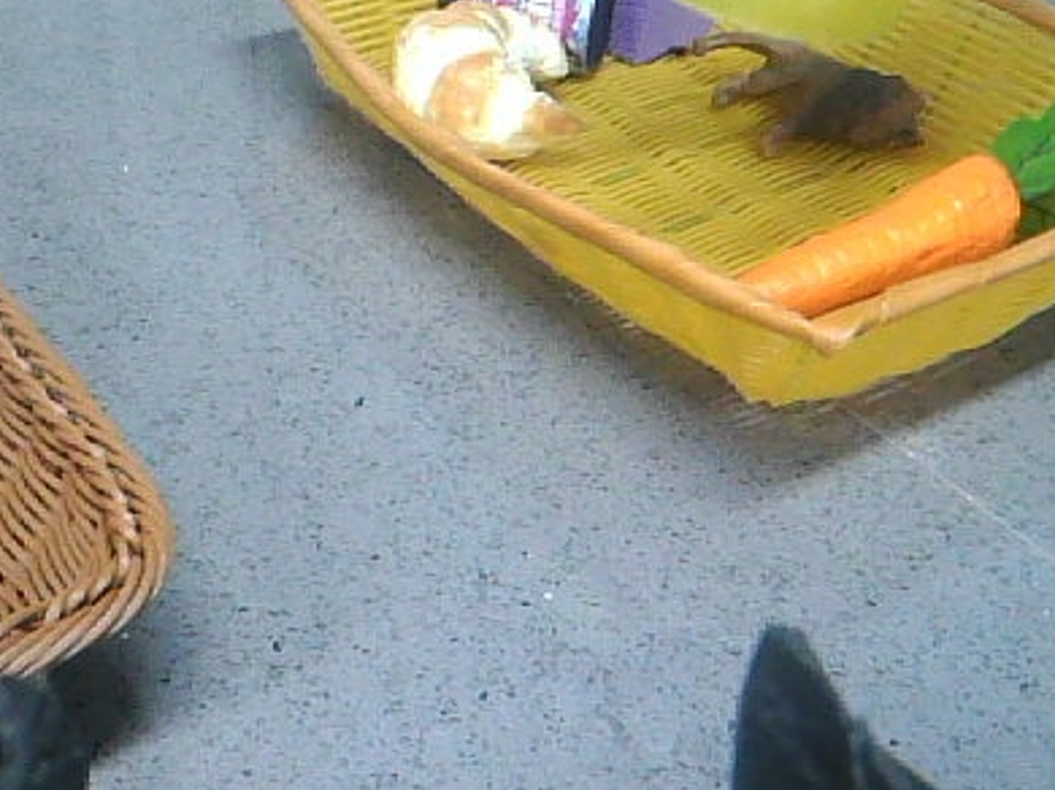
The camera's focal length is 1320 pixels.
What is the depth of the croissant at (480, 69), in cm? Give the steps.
Real size ≈ 8.9 cm
Opposite edges: (406, 23), (578, 131)
Apparent size = √((578 − 406)² + (131 − 23)²) = 203 px
Distance from the camera = focal length × real size ÷ apparent size = 1320 × 8.9 ÷ 203 = 57.9 cm
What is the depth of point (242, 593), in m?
0.40
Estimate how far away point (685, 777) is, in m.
0.36
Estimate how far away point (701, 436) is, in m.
0.47
